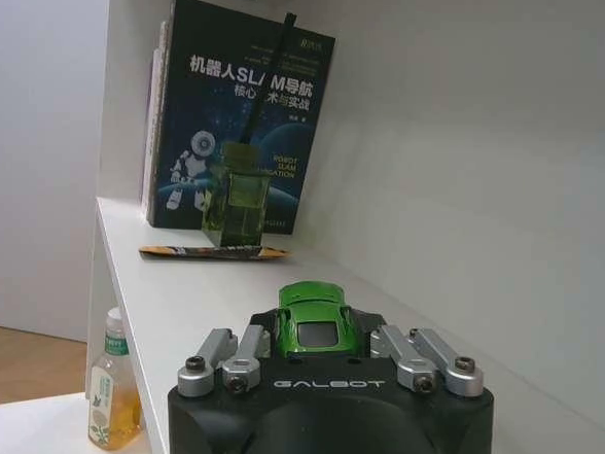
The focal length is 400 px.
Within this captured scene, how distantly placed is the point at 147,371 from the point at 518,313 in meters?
0.24

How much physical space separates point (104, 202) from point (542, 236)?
1.757 ft

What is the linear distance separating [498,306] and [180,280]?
251mm

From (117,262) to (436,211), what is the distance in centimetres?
28.3

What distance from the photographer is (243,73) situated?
0.47 m

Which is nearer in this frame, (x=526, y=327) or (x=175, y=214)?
(x=526, y=327)

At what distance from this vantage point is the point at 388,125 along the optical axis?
15.95 inches

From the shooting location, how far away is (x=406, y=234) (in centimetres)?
37.7

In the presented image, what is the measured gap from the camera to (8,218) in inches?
68.75

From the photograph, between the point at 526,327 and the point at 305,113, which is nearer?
the point at 526,327

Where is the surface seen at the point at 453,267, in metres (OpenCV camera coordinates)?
(0.123, 0.033, 0.330)

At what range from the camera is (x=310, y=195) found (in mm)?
529

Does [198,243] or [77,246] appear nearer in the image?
[198,243]

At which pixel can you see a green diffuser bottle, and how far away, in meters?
(234,196), 0.422 meters

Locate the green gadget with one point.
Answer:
(316, 329)

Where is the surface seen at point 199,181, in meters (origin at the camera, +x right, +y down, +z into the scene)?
(-0.126, -0.055, 0.489)

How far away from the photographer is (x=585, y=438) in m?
0.23

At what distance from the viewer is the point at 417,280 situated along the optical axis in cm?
36.3

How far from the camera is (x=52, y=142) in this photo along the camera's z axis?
5.694ft
